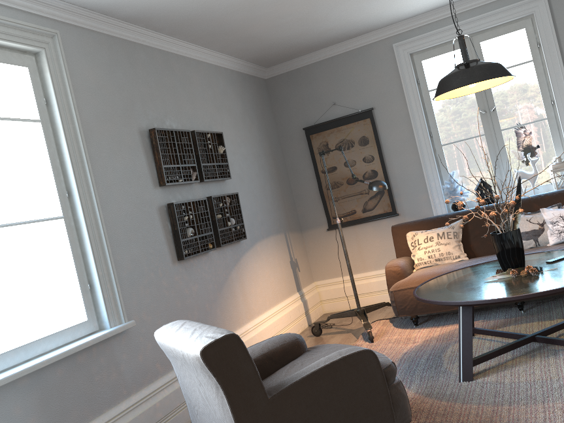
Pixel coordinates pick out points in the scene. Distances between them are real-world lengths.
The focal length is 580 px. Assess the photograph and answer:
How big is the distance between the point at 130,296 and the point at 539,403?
92.6 inches

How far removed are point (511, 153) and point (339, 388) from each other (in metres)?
3.89

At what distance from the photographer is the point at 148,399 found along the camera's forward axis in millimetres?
3510

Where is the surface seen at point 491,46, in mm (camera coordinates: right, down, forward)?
(2002, -1572, 5502)

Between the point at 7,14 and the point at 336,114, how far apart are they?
142 inches

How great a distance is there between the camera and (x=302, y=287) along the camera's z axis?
239 inches

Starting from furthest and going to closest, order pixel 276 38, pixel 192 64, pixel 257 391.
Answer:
pixel 276 38 → pixel 192 64 → pixel 257 391

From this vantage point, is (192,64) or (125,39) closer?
(125,39)

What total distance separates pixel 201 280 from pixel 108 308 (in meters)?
1.07

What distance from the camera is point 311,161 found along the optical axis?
6262 mm

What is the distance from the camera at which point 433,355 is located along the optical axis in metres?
3.87

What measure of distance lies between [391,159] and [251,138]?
57.4 inches

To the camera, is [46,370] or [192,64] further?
[192,64]

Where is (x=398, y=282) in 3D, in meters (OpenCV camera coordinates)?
(0.96, 0.59, 4.77)

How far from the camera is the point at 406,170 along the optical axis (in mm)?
5882

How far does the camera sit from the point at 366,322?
477cm

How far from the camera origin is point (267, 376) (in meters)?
2.96

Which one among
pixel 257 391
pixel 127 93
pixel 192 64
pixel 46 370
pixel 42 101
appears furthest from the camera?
pixel 192 64

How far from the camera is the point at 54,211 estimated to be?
343 centimetres

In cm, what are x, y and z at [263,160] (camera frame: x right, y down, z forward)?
(-19, -51, 585)

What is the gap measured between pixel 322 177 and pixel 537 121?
7.10 ft

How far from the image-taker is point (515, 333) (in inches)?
147

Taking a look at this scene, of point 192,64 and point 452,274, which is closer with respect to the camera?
point 452,274
